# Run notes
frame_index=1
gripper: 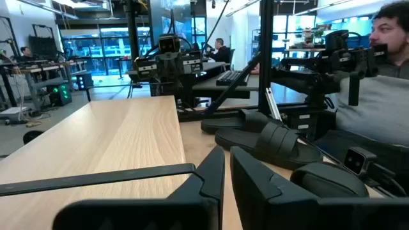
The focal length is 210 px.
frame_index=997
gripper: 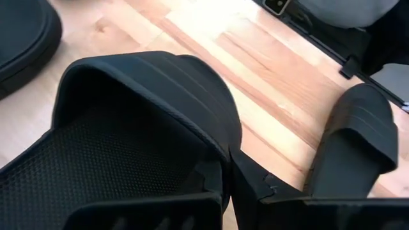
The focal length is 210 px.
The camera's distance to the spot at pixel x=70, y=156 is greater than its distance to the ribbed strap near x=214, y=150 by 0.038 metres.
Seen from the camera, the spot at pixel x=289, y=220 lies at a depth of 0.043 metres.
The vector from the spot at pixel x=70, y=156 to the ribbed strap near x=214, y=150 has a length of 0.094 metres.
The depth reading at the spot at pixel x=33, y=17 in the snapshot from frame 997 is 0.314 metres.
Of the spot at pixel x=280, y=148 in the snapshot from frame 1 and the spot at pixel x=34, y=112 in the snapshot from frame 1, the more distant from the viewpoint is the spot at pixel x=34, y=112 in the snapshot from frame 1.
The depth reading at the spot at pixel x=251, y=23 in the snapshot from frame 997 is 0.405 metres.
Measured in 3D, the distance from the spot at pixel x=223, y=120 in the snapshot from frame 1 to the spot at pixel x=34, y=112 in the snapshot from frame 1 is 4.497 metres.
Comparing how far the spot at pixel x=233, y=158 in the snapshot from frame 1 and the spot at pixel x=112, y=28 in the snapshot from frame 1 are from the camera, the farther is the spot at pixel x=112, y=28 in the snapshot from frame 1.
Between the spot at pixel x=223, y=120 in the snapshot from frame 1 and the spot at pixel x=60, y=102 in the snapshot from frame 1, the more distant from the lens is the spot at pixel x=60, y=102 in the snapshot from frame 1.
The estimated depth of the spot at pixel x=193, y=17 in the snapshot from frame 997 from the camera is 0.396 metres.
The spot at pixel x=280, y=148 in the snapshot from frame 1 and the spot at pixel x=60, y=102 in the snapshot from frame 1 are 5.191 metres apart.
